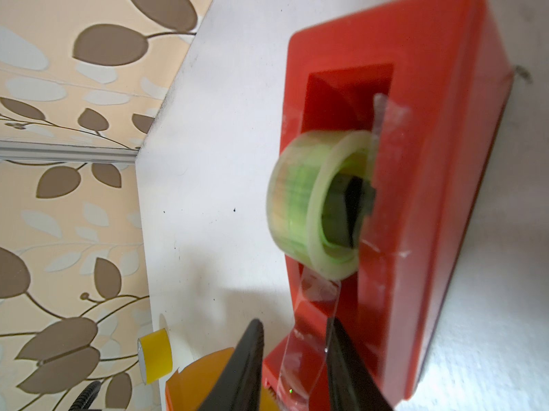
Prompt: From where this photo was taken, how far away is point (504, 359)? A rough figure will do.
Response: 9 cm

Prompt: From where this photo was taken, how far away is the tape strip @ (309, 355)? A rough figure will do.
Response: 10 cm

Prompt: From where this photo was taken, how far away is point (223, 204)? A rough figure will do.
Response: 28 cm

Prompt: From where this photo was taken, how far away is point (341, 68)? A rough figure will do.
Response: 7 cm

Prompt: From where this photo was taken, how far away is point (207, 251)? A rough figure will do.
Response: 33 cm

Prompt: From where this photo was taken, how far away is the red dispenser @ (439, 178)? A rough figure will do.
Response: 6 cm

Prompt: Along the viewing direction, how far away is point (513, 34)? A rough figure will do.
Response: 8 cm

Prompt: How far is point (177, 375) from me, looking through this camera? A rough figure will do.
Response: 24 cm

